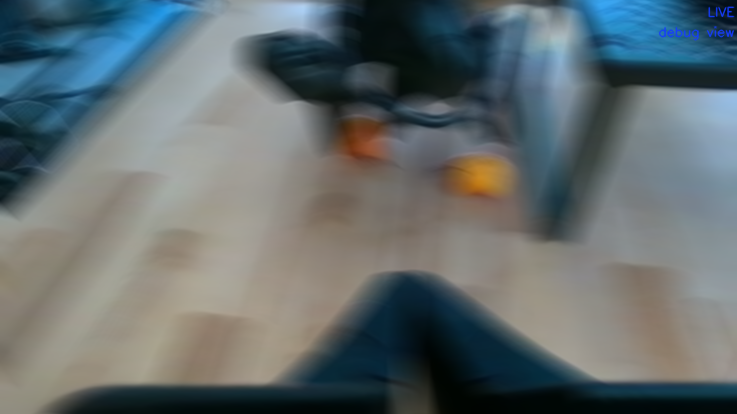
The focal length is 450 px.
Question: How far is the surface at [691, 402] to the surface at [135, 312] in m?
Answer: 0.302 m

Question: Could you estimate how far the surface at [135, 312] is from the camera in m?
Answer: 0.279 m

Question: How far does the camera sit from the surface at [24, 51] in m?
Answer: 2.337 m

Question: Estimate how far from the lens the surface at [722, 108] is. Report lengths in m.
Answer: 0.413 m

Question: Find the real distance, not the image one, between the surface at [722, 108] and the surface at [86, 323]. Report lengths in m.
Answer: 0.544 m

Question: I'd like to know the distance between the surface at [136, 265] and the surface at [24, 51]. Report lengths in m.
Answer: 2.744 m

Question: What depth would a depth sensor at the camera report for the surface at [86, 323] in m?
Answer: 0.274 m

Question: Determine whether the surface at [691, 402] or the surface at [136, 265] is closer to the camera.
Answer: the surface at [691, 402]

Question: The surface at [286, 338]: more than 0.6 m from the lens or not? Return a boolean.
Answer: false

